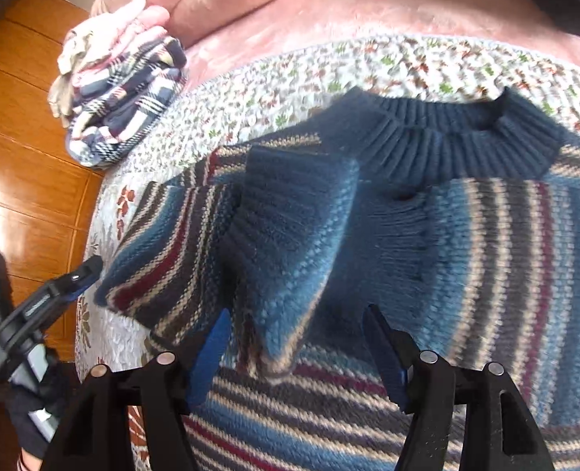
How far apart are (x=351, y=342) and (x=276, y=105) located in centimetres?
22.0

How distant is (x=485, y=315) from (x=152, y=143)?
1.585 ft

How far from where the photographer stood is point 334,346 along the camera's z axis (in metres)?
0.14

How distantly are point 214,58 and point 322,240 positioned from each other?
1.431ft

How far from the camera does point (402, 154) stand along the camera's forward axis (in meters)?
0.14

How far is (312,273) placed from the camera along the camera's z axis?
12.8 cm

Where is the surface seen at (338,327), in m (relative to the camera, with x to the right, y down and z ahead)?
(0.028, 0.054, 0.137)

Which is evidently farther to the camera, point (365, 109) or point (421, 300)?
point (365, 109)

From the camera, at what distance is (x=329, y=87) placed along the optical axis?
0.20m

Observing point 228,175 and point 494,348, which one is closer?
point 494,348

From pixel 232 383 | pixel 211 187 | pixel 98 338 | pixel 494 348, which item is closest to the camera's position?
pixel 494 348

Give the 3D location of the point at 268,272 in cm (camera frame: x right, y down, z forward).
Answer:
(-1.1, 2.0, 12.9)

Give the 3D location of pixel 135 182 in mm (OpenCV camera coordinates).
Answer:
(-262, -92, 357)

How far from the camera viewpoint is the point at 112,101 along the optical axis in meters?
0.31

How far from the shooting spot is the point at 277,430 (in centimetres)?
13.6

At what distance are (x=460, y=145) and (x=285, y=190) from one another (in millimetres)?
117

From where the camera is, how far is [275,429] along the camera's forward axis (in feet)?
0.45

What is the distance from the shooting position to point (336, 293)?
0.459ft

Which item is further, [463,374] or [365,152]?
[365,152]

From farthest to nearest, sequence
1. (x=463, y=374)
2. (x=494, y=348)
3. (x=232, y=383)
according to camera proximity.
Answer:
(x=232, y=383) > (x=494, y=348) > (x=463, y=374)

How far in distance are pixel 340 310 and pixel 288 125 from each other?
0.16m

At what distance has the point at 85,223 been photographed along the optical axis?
3.902ft

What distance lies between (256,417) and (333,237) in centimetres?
14.2
